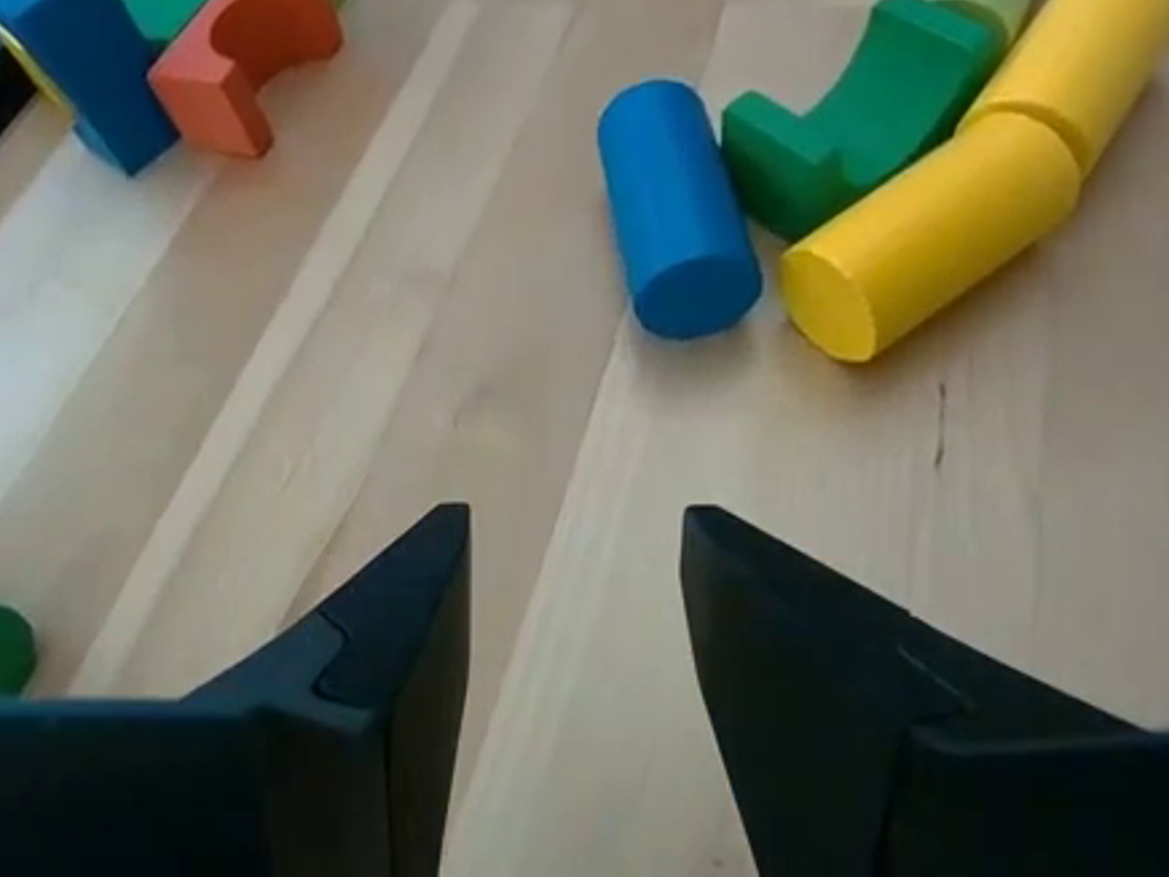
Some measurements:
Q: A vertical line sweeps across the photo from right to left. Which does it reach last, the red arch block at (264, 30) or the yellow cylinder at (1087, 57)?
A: The red arch block.
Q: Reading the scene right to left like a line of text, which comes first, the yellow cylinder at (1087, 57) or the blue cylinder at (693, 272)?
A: The yellow cylinder.
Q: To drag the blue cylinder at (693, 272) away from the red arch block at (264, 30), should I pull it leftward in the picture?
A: No.
